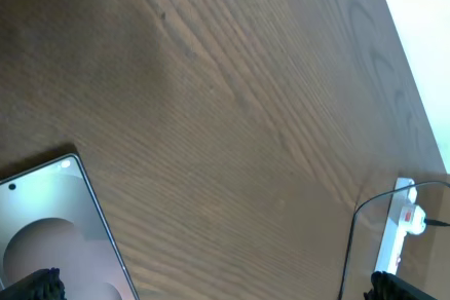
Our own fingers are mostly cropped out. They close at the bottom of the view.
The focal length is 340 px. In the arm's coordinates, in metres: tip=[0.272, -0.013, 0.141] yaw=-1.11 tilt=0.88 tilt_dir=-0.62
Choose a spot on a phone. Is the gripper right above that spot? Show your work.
Phone: at (27, 226)
Spot straight below the gripper: (43, 215)
Offset right in the image ~ -0.008 m
Offset up in the image ~ -0.006 m
Image right, in the arm's axes = (cos(yaw), sin(yaw)) = (cos(-1.11), sin(-1.11)) = (0.445, -0.896)
Image up, in the arm's axes = (-sin(yaw), cos(yaw)) = (0.896, 0.445)
Move = offset right * image right + offset up * image up = -0.008 * (0.445, -0.896) + (-0.006) * (0.896, 0.445) = (-0.009, 0.004) m
Goal = tip + move = (0.272, -0.013) + (-0.009, 0.004) = (0.263, -0.009) m
Length of the move = sqrt((-0.009)**2 + 0.004**2) = 0.010 m
Lined up (within 0.02 m)? 0.010 < 0.02, so yes
